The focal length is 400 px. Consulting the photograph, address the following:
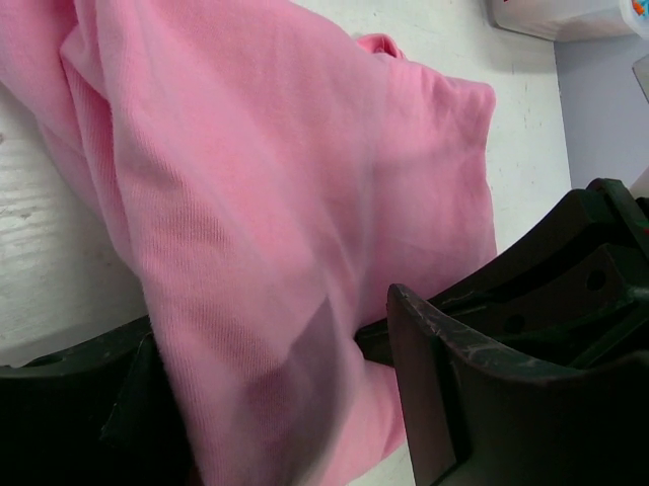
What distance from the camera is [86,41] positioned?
10.6cm

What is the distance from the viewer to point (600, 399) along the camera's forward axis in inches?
1.62

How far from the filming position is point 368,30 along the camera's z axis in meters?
0.235

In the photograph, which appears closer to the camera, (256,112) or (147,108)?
(147,108)

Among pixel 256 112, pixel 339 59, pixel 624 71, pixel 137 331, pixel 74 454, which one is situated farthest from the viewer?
pixel 624 71

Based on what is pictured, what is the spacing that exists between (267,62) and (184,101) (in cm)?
4.6

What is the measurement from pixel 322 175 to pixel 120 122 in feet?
0.307

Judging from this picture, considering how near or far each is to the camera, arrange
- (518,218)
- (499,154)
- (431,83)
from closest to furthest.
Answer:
(431,83), (499,154), (518,218)

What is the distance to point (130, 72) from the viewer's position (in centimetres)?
10.4

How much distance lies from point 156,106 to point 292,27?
3.11 inches

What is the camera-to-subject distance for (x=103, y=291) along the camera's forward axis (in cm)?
12.5

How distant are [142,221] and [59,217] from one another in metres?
0.036

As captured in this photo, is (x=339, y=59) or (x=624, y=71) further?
(x=624, y=71)

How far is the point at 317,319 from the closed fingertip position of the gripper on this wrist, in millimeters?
13

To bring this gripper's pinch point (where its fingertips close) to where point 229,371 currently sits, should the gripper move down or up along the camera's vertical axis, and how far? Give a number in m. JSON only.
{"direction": "down", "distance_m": 0.018}

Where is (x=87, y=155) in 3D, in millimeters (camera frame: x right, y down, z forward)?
(-64, -26, 110)

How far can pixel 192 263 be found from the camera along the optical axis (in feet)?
0.343

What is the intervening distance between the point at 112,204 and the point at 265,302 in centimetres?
5.2

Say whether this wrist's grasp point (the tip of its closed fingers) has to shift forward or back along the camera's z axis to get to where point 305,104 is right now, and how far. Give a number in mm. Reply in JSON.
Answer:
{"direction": "forward", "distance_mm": 20}

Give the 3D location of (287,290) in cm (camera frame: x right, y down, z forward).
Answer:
(-1.0, 1.5, 13.9)

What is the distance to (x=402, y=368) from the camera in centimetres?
12.1

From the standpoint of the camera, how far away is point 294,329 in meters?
0.136

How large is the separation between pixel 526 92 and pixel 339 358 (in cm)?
43.3

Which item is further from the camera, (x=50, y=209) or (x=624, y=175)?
(x=624, y=175)

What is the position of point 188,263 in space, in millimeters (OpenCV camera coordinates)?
(-34, 4, 104)

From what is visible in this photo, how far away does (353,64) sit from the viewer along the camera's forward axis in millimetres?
188

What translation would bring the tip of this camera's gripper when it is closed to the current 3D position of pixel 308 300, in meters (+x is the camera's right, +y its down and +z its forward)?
(0.002, 0.003, 0.001)
